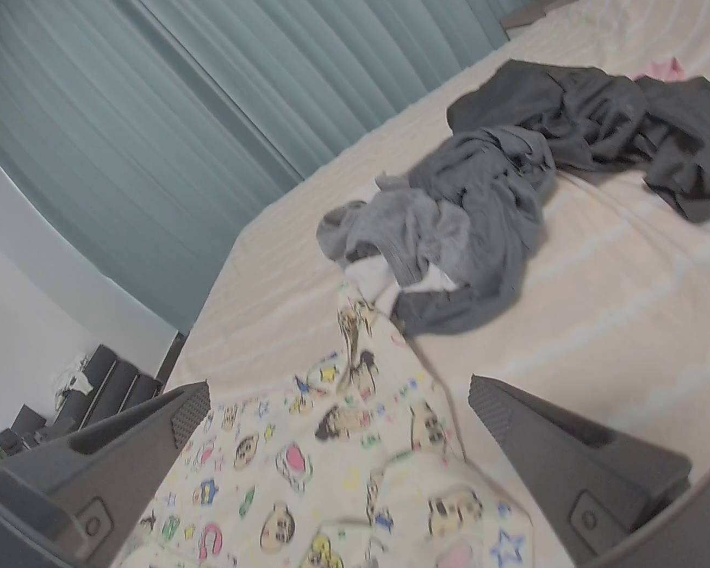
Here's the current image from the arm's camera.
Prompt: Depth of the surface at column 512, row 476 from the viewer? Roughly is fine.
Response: The distance from the camera to the surface at column 512, row 476 comes out to 7 in.

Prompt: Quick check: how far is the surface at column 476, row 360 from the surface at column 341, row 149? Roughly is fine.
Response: A straight line from the surface at column 476, row 360 to the surface at column 341, row 149 would be 50 in long.

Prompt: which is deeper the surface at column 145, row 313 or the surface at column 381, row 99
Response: Of the surface at column 145, row 313 and the surface at column 381, row 99, the camera is farther from the surface at column 145, row 313.

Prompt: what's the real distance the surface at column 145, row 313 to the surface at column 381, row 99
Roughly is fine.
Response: The surface at column 145, row 313 and the surface at column 381, row 99 sit about 88 in from each other.

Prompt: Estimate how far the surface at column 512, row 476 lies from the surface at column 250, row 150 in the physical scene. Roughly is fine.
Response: A straight line from the surface at column 250, row 150 to the surface at column 512, row 476 would be 58 in long.

